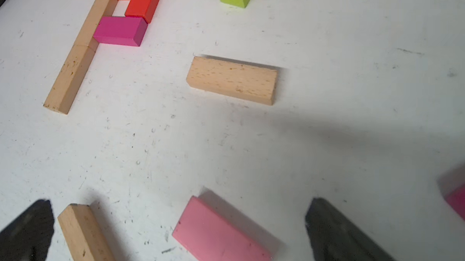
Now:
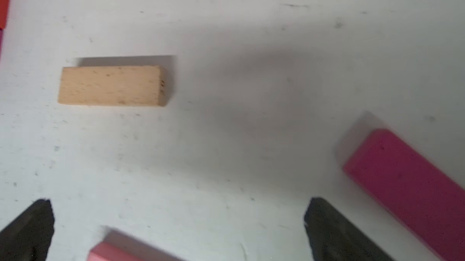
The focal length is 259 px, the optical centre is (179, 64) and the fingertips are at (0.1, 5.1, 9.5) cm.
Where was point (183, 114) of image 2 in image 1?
[287, 115]
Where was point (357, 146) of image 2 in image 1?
[464, 182]
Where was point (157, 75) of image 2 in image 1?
[273, 77]
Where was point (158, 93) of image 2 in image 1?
[272, 90]
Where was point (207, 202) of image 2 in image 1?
[300, 192]
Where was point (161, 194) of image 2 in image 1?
[257, 173]
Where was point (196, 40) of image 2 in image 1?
[308, 61]
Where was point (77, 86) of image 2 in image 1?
[204, 72]
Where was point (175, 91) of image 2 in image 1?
[282, 95]
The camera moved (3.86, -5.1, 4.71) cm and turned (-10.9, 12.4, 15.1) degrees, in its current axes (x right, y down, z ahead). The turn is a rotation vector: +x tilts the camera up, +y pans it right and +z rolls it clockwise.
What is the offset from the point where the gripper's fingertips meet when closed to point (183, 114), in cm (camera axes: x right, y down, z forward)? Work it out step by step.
Match in image 1: (287, 115)
Lens distortion: small
With the camera's turn undone = (287, 115) rotated by (10.9, -12.4, -15.1) degrees = (228, 43)
Shift in y = 43 − 114 = -71 px
Pixels from centre = 43 − 64 = -21 px
Depth = (focal length × move down − pixels from centre × move ahead) / shift = (259 × (-5.1) − (-21) × 4.71) / (-71) = (-1320.9 − (-98.91)) / (-71) = -1221.99 / (-71) = 17.2 cm
Right of the camera ≈ 0.2 cm
Down from the camera ≈ 3.1 cm
From the fingertips = (right, down, depth) − fingertips = (0.2, 3.1, 17.2) − (0.1, 5.1, 9.5) = (0.1, -2.0, 7.7) cm
Between the fingers? no
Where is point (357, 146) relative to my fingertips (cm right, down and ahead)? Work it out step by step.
Match in image 1: (464, 182)
Lens distortion: small
With the camera's turn undone = (464, 182) rotated by (10.9, -12.4, -15.1) degrees = (366, 58)
Shift in y = 58 − 146 = -88 px
Pixels from centre = 58 − 64 = -6 px
Depth = (focal length × move down − pixels from centre × move ahead) / shift = (259 × (-5.1) − (-6) × 4.71) / (-88) = (-1320.9 − (-28.26)) / (-88) = -1292.64 / (-88) = 14.7 cm
Right of the camera ≈ 10.1 cm
Down from the camera ≈ 4.4 cm
From the fingertips = (right, down, depth) − fingertips = (10.1, 4.4, 14.7) − (0.1, 5.1, 9.5) = (10.0, -0.7, 5.2) cm
Between the fingers? no
